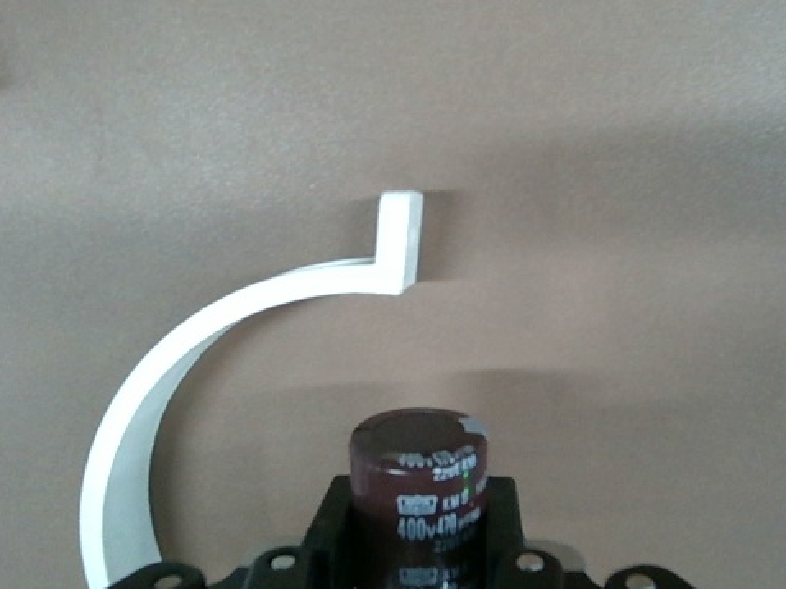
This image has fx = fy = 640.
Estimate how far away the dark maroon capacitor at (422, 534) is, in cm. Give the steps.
Actual span ≈ 2.6 cm
Edge pixels: (360, 534), (481, 534)
Apparent span = 481 - 360 = 121 px
Depth = focal length * actual span / apparent span = 640 * 2.6 / 121 = 13.8 cm
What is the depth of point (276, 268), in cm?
18.2
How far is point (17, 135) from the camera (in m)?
0.18
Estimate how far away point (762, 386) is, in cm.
18.2
